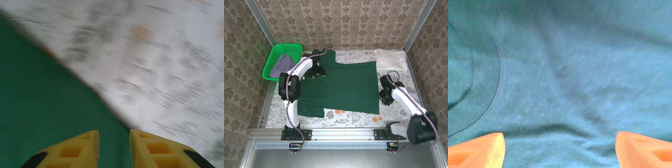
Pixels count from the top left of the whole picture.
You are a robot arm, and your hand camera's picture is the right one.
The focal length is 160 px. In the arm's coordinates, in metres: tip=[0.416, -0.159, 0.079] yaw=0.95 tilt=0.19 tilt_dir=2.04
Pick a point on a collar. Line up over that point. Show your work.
Collar: pixel (468, 79)
Where the gripper would land: (554, 97)
Offset right in the picture ≈ -0.076 m
Offset up in the picture ≈ 0.020 m
Picture right, in the arm's axes = (cos(yaw), sin(yaw)) = (cos(0.95), sin(0.95)) = (0.582, 0.813)
Picture up, in the arm's axes = (-sin(yaw), cos(yaw)) = (-0.813, 0.582)
Move = offset right * picture right + offset up * picture up = -0.076 * (0.582, 0.813) + 0.020 * (-0.813, 0.582) = (-0.060, -0.050) m
Target = tip + move = (0.416, -0.159) + (-0.060, -0.050) = (0.356, -0.209) m
Distance to move = sqrt((-0.060)^2 + (-0.050)^2) = 0.078 m
Lined up before the move (within 0.02 m)? 0.078 >= 0.02, so no
